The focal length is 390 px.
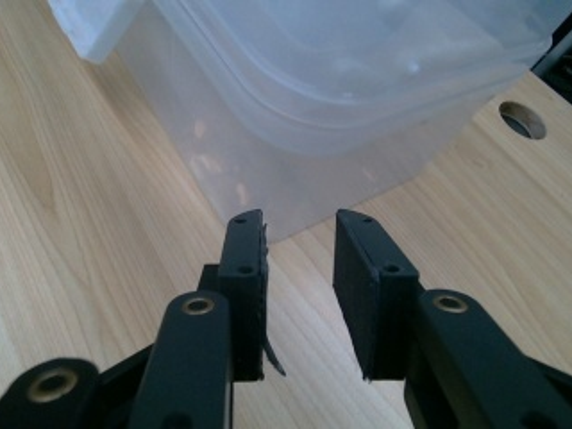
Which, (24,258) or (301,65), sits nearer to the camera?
(301,65)

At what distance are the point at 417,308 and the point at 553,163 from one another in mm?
359

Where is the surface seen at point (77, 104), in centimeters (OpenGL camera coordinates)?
(-13.8, 7.3, -24.9)

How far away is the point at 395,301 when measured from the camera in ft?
0.250

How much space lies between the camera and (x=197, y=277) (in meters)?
0.211

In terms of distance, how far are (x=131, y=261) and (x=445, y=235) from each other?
208 millimetres

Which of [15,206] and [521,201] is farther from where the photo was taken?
[521,201]

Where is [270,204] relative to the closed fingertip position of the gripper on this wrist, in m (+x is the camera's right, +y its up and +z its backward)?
(-0.012, 0.012, -0.094)

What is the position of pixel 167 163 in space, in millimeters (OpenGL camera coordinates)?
(-76, 32, -244)

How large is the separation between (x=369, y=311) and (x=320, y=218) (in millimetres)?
171

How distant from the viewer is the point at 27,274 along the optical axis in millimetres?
187

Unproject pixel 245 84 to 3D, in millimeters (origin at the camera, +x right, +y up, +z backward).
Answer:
(-15, 49, -147)

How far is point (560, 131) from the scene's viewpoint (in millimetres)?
387

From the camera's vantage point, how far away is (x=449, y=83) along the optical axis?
175mm

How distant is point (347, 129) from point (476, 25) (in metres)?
0.076

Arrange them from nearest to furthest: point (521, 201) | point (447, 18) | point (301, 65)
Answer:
1. point (301, 65)
2. point (447, 18)
3. point (521, 201)

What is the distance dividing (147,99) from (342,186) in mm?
148

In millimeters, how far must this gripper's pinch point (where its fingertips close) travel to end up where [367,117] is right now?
71

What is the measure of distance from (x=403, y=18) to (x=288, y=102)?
0.186 feet

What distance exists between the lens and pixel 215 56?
0.156 m

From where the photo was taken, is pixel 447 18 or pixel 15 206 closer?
pixel 447 18

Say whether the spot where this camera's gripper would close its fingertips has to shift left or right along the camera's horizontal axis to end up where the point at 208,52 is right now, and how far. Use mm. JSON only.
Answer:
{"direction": "left", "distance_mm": 36}

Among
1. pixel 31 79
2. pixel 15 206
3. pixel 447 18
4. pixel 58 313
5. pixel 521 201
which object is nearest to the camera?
pixel 447 18

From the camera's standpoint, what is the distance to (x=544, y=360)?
24.5 cm

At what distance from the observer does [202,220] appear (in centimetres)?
23.0

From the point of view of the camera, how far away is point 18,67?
0.252 meters

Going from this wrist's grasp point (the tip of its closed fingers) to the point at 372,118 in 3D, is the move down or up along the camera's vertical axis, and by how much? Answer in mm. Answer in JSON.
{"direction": "up", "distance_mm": 46}
